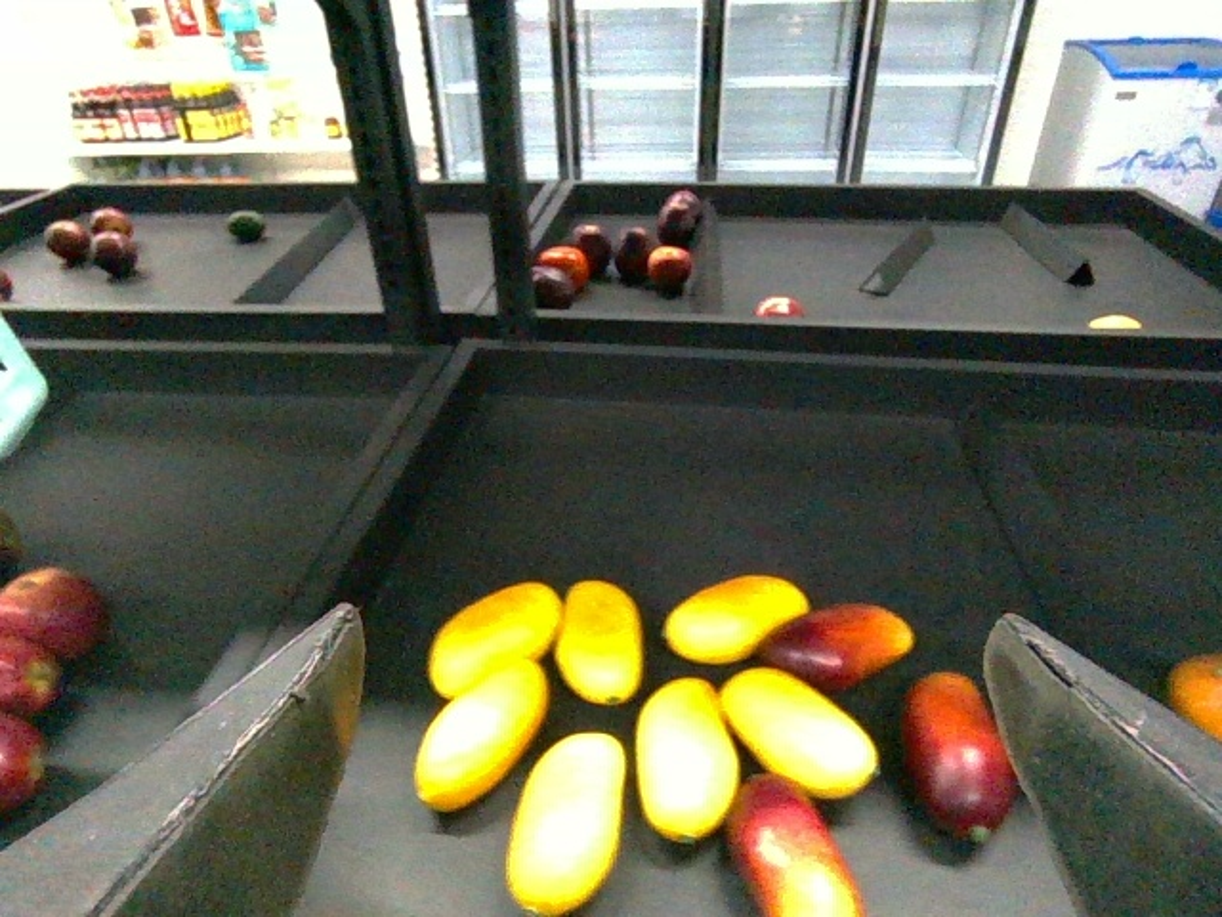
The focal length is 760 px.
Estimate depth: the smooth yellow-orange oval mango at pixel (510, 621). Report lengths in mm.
600 millimeters
